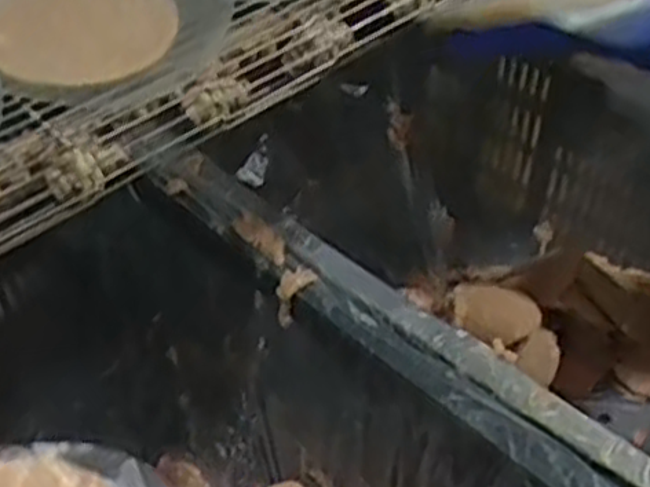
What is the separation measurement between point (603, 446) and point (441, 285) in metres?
0.417

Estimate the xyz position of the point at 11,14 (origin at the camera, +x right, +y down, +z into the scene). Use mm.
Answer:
(-139, -102, 398)

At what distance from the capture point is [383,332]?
1.649 feet

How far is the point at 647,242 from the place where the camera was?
2.634ft

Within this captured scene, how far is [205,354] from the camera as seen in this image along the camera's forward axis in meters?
0.628

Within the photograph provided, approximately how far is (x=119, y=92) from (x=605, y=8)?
0.618 ft

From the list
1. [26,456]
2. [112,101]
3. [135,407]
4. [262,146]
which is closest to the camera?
[26,456]

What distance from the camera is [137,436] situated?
706mm

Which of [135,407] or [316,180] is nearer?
[135,407]

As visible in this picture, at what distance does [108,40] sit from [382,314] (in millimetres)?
214

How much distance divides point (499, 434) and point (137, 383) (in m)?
0.323

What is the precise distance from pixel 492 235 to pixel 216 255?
36.0 cm

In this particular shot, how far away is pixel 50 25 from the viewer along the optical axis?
0.396 meters

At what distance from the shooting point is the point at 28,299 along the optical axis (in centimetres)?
70.3

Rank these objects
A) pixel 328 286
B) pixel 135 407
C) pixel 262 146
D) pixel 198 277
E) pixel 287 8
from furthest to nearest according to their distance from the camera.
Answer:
pixel 262 146, pixel 135 407, pixel 198 277, pixel 328 286, pixel 287 8

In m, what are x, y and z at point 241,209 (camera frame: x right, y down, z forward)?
(-0.051, -0.021, 0.562)

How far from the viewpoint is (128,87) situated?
1.236ft

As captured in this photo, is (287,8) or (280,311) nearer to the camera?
(287,8)

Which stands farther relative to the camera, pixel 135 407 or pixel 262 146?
pixel 262 146

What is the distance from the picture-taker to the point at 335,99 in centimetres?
83.0

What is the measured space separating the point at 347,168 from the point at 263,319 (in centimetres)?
31.1

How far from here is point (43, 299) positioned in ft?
2.307

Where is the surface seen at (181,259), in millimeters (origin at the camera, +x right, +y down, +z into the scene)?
(-96, 10, 606)
